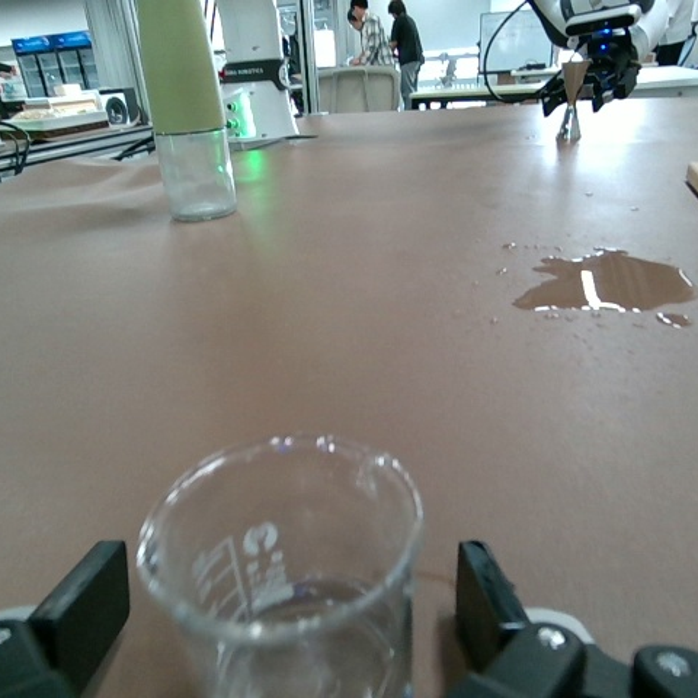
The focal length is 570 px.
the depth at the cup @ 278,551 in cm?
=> 16.7 centimeters
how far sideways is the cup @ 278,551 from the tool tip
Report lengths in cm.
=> left: 0.6 centimeters
